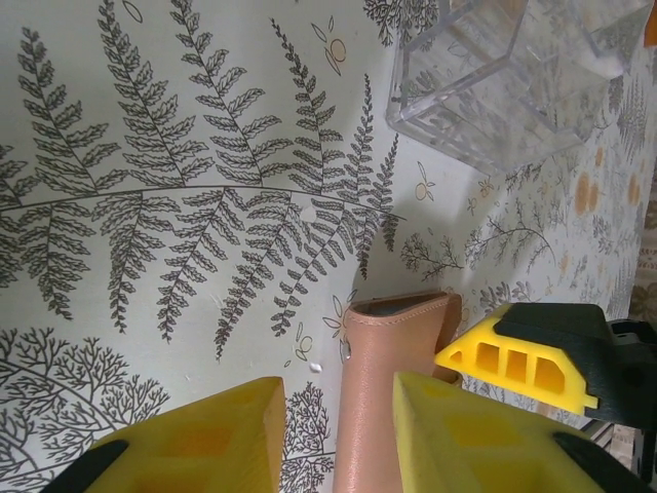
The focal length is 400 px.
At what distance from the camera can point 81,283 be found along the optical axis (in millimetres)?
94

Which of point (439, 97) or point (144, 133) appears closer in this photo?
point (144, 133)

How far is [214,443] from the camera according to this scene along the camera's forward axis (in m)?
0.072

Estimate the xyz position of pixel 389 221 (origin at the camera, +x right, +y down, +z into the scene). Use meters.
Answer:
(0.025, -0.011, 0.171)

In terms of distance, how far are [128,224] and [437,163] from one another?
0.141 metres

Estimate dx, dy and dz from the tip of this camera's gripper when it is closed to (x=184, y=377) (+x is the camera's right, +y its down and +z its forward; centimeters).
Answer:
(-4.4, 0.3, 2.1)

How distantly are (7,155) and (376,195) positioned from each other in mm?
118

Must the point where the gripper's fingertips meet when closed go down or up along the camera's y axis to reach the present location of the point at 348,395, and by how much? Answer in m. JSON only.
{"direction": "down", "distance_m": 0.022}

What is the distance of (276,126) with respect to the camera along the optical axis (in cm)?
12.6

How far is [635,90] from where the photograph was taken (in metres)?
0.456

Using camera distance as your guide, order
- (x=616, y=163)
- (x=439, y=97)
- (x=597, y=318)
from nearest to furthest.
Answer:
(x=597, y=318), (x=439, y=97), (x=616, y=163)

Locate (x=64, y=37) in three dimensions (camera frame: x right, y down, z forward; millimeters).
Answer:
(-58, -45, 85)

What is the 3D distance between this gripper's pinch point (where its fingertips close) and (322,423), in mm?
75

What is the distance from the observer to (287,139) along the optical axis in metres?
0.129

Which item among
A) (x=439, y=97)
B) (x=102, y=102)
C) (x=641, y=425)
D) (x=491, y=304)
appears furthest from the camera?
(x=491, y=304)

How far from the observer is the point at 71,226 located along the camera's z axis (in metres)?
0.091

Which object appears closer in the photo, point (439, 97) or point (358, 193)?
point (358, 193)

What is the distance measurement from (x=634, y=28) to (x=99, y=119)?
527 mm

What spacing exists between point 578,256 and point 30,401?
1.380 feet

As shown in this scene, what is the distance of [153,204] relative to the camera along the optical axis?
103 millimetres

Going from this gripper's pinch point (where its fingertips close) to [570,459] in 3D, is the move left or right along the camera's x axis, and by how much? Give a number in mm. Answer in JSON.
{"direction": "right", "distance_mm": 32}

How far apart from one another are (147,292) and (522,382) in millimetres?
128

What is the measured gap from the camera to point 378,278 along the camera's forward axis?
171mm

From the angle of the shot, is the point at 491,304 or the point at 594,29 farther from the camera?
the point at 594,29

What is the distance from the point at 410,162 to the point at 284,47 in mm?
76

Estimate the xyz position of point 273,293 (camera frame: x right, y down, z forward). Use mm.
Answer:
(-19, 15, 133)

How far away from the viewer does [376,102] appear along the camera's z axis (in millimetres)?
156
